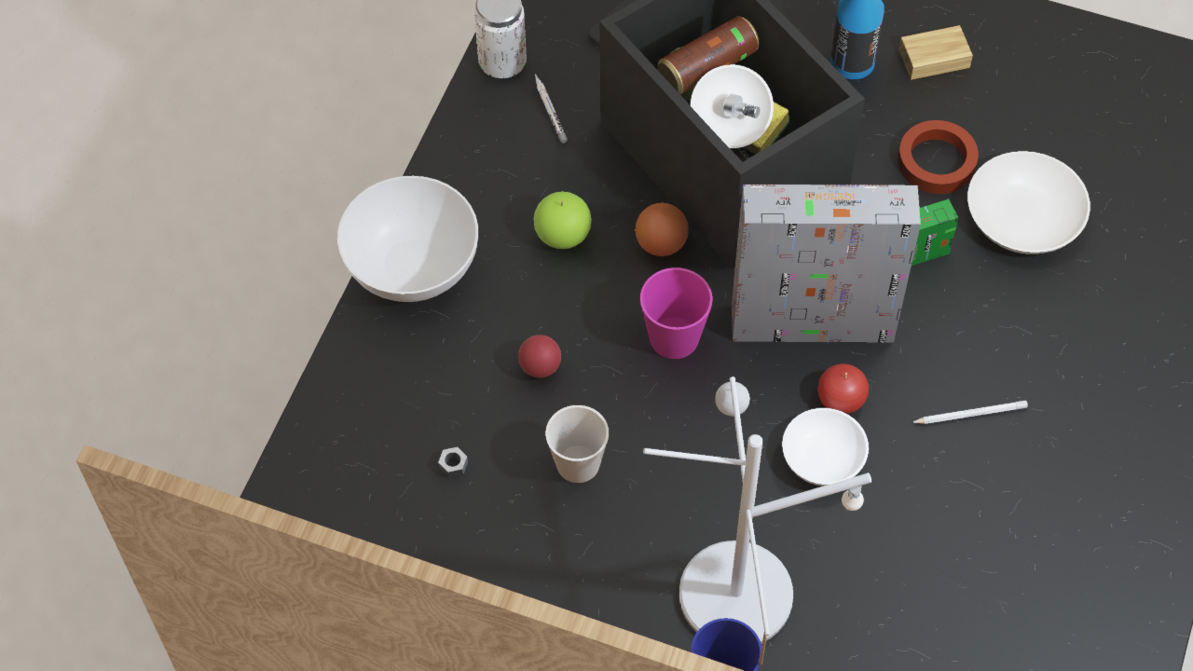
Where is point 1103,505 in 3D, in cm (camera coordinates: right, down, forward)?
(63.5, 21.3, 265.9)

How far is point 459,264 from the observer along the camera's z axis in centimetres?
282.0

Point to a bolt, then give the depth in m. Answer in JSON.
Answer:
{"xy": [739, 107], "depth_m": 2.755}

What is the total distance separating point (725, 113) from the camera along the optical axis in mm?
2762

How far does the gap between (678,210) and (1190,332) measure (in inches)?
27.18

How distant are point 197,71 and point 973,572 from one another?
1.945 m

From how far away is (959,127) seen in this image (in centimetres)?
292.6

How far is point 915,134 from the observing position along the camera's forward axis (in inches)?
114.95

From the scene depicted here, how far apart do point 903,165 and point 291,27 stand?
1506 millimetres

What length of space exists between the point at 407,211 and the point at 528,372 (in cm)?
30.2

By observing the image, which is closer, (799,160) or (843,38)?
(799,160)

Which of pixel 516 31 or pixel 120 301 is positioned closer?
pixel 516 31

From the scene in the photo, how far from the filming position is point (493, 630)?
2149 millimetres

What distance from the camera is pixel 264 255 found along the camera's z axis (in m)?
3.723

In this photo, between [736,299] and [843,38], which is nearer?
[736,299]

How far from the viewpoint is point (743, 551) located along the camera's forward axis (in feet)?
8.100

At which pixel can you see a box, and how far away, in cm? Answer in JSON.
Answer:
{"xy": [935, 231], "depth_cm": 278.3}

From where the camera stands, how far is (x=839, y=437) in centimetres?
270.3

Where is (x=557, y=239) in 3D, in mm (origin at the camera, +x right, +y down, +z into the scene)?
(-51, -126, 2812)
